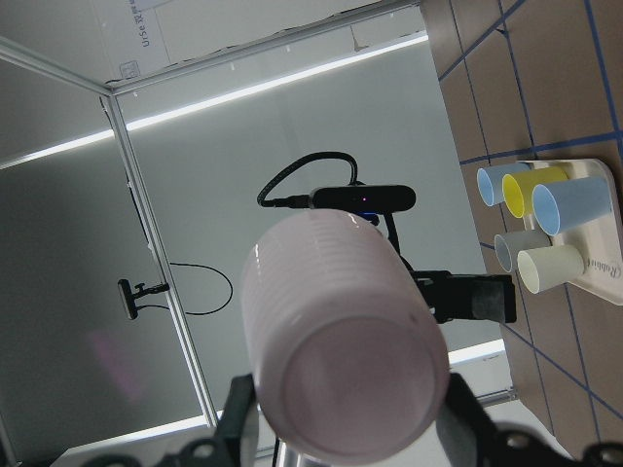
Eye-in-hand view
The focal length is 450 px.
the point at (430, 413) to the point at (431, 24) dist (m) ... 1.241
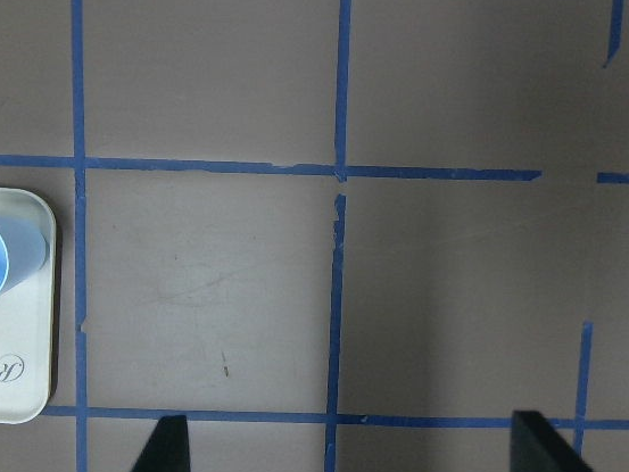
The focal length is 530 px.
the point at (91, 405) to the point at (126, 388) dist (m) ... 0.039
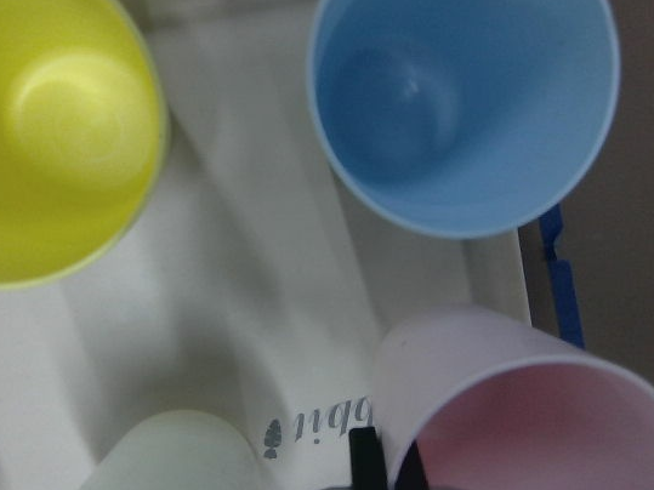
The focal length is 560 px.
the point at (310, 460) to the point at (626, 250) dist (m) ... 0.162
